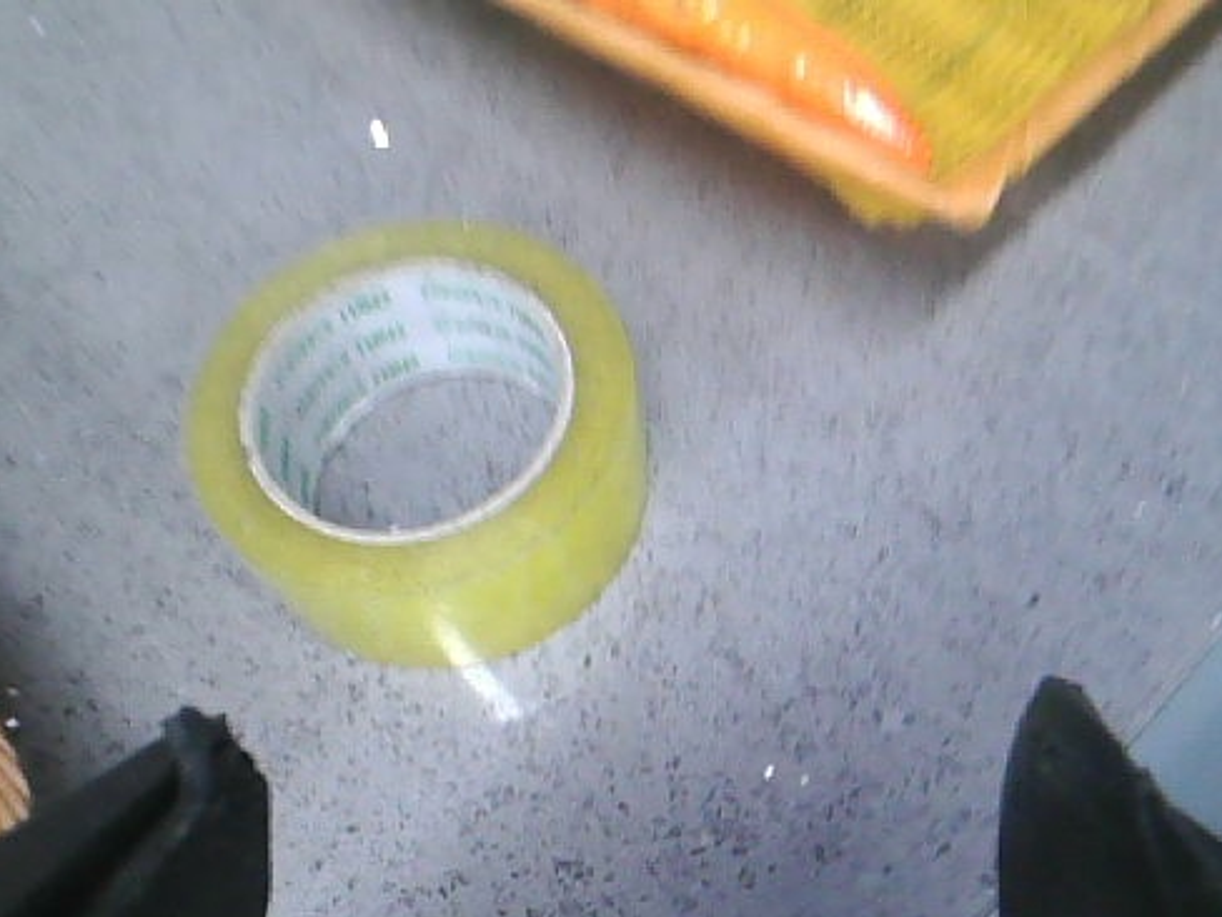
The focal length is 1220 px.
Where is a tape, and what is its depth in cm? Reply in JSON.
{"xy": [391, 311], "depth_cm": 33.1}
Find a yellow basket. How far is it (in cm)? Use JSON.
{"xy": [997, 76], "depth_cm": 38.5}
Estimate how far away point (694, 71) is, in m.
0.317
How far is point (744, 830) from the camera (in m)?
0.294
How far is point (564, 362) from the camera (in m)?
0.301
